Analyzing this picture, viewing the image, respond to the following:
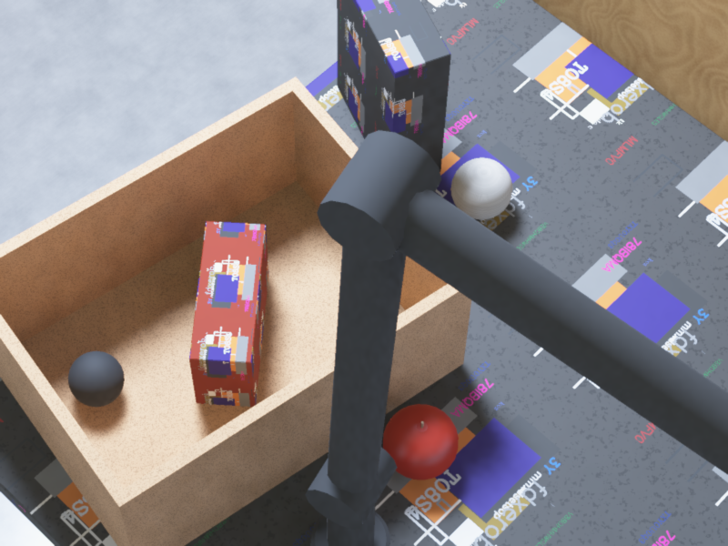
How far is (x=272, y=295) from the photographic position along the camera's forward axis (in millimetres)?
1873

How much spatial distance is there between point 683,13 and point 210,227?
56.3 cm

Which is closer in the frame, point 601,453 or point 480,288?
point 480,288

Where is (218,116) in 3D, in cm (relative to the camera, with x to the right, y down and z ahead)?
(-24.9, -26.8, 302.1)

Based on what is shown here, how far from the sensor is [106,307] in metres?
1.863

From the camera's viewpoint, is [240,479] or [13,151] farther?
[13,151]

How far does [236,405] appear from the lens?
1.804 m

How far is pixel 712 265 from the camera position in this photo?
1.901 meters

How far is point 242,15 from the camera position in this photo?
3.133 meters

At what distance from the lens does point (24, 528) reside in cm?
263.4

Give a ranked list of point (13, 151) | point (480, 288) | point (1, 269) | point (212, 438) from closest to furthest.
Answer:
point (480, 288)
point (212, 438)
point (1, 269)
point (13, 151)

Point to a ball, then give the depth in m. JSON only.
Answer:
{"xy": [481, 188], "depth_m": 1.875}

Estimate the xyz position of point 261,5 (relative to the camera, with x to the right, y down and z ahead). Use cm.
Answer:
(-18.3, -47.8, 314.5)

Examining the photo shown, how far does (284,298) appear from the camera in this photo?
6.138 feet

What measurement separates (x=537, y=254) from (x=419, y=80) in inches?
9.72

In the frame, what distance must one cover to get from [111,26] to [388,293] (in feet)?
6.529

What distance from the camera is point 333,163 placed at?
1.814m

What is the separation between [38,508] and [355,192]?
755 mm
